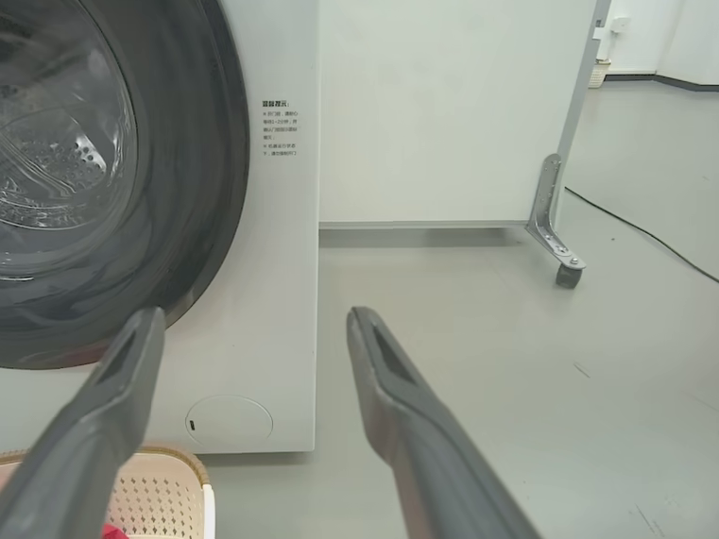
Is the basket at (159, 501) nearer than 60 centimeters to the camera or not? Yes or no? yes
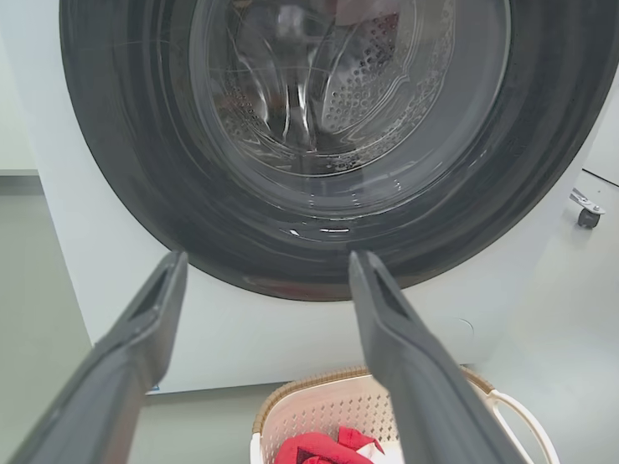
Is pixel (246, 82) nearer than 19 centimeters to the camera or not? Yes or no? no
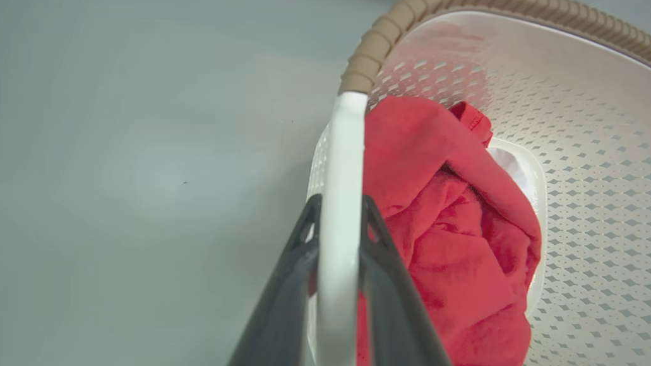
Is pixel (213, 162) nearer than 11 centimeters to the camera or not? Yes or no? no
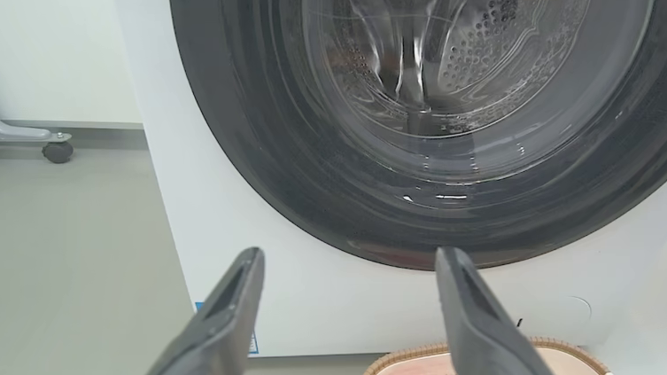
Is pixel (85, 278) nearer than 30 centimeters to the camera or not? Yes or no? no
